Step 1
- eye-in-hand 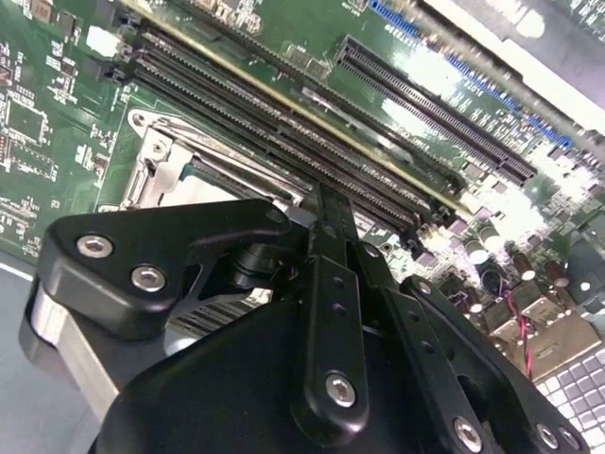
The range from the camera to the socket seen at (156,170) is 6.6 inches.
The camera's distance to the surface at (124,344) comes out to 2.7 inches.
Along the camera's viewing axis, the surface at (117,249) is 2.8 inches out.
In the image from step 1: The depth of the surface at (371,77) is 5.3 inches.
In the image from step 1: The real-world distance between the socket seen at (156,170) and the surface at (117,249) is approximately 4.1 inches.
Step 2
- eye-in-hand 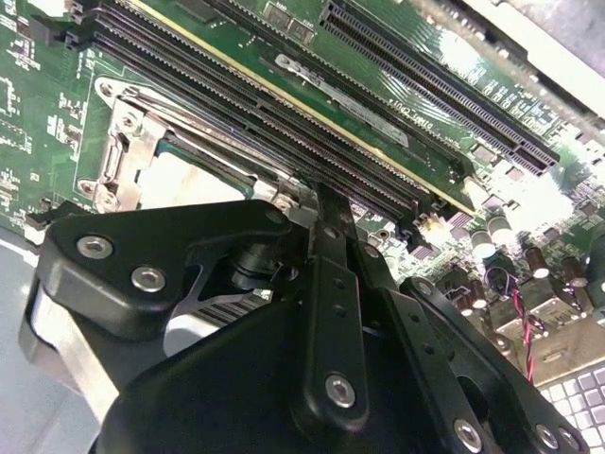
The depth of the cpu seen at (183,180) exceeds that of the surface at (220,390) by 3.8 inches.
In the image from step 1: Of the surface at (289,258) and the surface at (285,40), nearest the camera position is the surface at (289,258).
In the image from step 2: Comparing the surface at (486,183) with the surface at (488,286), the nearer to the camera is the surface at (486,183).
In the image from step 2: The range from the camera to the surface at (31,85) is 5.9 inches.
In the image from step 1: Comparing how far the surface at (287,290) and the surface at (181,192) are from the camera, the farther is the surface at (181,192).
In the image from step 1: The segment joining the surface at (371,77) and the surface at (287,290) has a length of 3.2 inches.
